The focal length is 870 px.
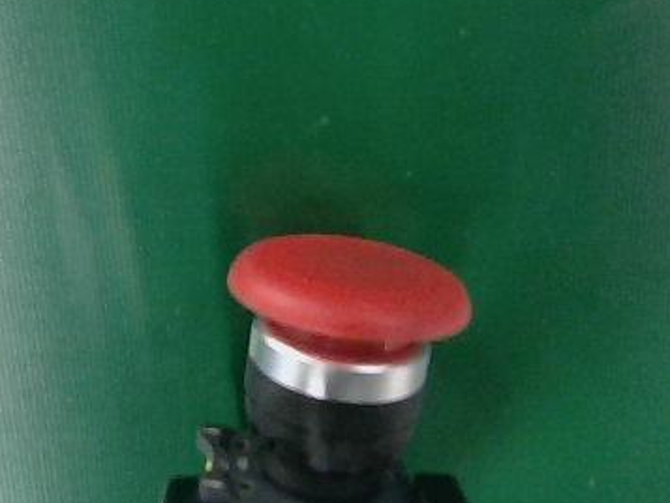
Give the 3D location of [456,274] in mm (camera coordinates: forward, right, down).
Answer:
(168, 23, 4)

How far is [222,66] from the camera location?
0.15 meters

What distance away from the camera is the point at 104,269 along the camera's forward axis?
0.16m

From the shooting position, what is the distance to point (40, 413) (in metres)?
0.17

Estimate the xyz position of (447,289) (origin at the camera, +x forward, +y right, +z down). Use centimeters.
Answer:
(14.7, 1.8, 0.6)

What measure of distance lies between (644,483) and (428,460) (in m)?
0.04

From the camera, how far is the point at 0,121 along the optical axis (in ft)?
0.49

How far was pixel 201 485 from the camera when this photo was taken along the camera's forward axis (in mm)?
146

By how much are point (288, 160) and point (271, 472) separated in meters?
0.06

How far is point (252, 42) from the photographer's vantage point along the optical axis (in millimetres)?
151

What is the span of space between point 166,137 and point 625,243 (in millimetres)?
88

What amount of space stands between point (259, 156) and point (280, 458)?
53mm

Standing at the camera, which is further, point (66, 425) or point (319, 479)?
point (66, 425)

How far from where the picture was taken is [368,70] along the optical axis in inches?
6.10

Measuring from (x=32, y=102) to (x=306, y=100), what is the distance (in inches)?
1.92

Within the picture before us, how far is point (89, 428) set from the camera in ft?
0.55

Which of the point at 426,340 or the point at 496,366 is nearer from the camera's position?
the point at 426,340

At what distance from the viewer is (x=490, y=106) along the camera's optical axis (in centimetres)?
15.9

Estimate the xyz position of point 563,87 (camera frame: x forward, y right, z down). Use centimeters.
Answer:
(16.0, 4.1, -2.9)

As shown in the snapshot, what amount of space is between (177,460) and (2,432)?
35mm
